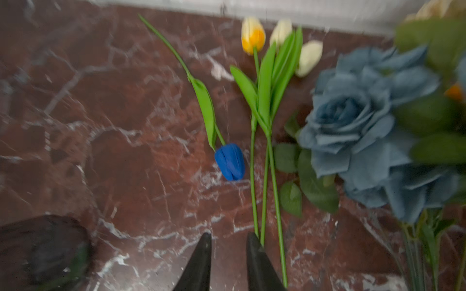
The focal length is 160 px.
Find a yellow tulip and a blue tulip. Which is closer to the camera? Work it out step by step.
Yellow tulip: pixel (253, 33), depth ≈ 22.2 cm
Blue tulip: pixel (228, 155), depth ≈ 19.9 cm
Depths: 19.9 < 22.2
Closer to the camera: blue tulip
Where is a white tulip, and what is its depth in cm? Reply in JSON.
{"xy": [282, 30], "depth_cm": 22.3}
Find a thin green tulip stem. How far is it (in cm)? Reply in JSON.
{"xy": [269, 140], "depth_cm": 21.6}
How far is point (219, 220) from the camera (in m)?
0.215
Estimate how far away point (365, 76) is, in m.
0.137
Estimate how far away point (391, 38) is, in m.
0.261
